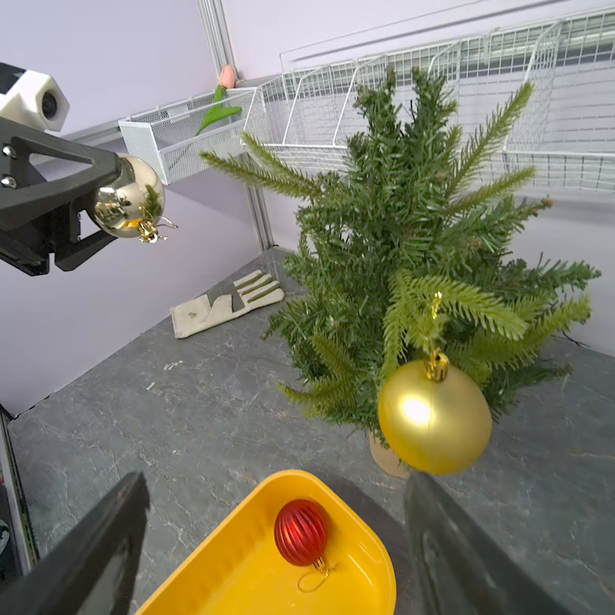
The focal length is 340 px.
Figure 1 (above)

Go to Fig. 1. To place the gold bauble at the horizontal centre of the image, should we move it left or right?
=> Left
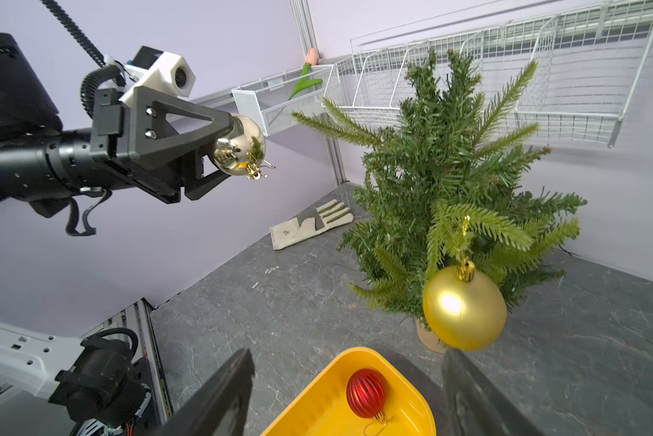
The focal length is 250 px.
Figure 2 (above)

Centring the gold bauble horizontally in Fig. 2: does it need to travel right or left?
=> Left
